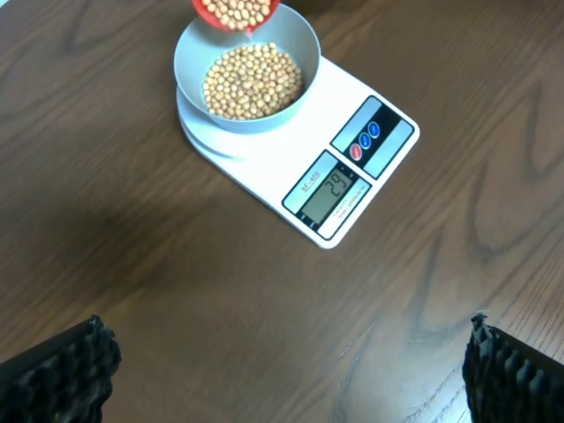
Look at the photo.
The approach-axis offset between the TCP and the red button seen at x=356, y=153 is 0.271 m.
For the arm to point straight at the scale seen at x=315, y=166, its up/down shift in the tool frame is 0.044 m down.
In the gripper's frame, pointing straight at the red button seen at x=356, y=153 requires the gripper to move down.
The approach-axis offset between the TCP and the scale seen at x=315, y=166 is 0.259 m.
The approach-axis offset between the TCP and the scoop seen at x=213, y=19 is 0.255 m.
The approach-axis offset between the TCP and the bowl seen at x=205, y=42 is 0.296 m.
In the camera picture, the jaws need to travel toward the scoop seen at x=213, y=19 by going up.
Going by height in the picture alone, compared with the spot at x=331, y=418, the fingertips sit higher.
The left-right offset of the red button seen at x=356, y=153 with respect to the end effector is 0.059 m right.
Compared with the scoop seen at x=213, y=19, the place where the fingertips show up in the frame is lower.
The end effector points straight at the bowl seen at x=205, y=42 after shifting 0.077 m left and 0.058 m up.
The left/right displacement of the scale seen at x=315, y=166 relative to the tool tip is 0.021 m right.
